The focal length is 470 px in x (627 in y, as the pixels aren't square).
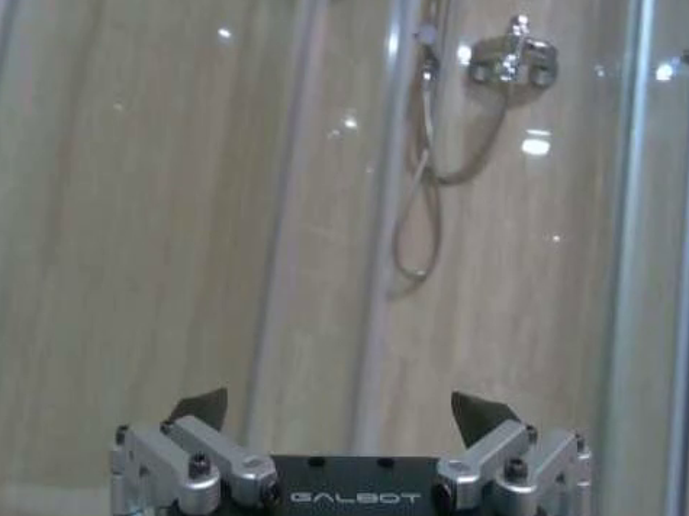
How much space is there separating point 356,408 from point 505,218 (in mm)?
827

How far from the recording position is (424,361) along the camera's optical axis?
112.1 cm

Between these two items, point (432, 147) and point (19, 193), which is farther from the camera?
point (432, 147)

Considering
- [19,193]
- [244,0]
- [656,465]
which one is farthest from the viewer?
[244,0]

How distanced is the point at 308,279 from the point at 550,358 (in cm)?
57.1

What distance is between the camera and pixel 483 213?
3.745ft

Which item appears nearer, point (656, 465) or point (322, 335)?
point (656, 465)

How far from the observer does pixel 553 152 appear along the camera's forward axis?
1.13 meters

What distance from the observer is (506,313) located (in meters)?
1.10

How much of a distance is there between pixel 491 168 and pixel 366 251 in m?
0.80

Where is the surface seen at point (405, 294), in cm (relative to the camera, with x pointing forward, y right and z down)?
(114.8, 14.3, 6.6)

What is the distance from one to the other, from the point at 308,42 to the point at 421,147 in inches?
31.33

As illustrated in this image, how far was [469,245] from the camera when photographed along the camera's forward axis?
113.7cm

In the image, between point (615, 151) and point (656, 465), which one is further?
point (615, 151)

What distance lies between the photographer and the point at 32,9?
50.8cm

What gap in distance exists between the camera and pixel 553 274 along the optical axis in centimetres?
109.1

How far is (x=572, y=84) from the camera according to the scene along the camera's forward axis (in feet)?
3.75

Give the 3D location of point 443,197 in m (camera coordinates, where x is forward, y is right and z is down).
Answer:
(1.165, 0.236, -0.109)

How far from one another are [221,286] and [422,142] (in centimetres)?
56.8

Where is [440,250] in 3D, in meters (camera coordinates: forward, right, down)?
(1.148, 0.226, -0.014)

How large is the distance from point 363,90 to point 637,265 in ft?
2.29

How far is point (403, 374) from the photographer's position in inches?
44.33

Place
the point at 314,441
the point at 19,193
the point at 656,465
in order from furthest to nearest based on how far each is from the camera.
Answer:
the point at 314,441
the point at 656,465
the point at 19,193
